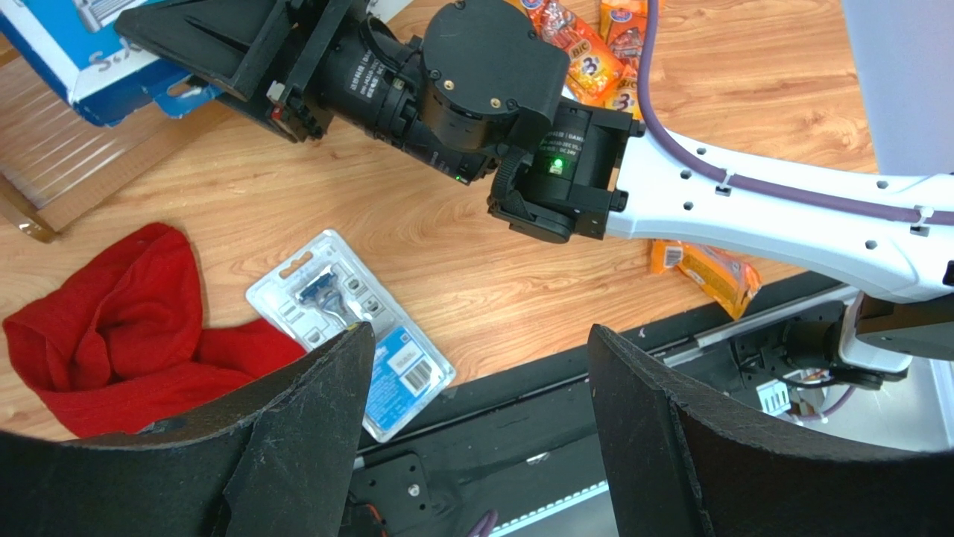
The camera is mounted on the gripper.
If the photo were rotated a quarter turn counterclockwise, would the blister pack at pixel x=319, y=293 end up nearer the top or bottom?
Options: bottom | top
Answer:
bottom
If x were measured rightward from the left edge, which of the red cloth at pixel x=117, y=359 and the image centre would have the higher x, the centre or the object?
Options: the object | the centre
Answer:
the centre
